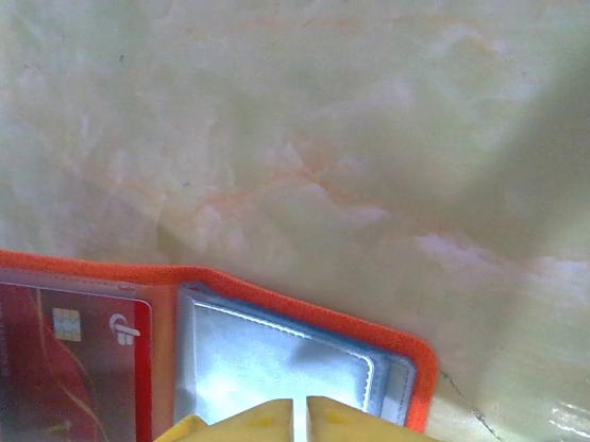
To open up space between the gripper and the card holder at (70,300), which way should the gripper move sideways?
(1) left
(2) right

2

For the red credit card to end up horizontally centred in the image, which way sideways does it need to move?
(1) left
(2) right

2

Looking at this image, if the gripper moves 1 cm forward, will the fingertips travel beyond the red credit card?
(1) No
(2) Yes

1

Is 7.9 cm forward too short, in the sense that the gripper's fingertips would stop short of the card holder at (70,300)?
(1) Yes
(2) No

2

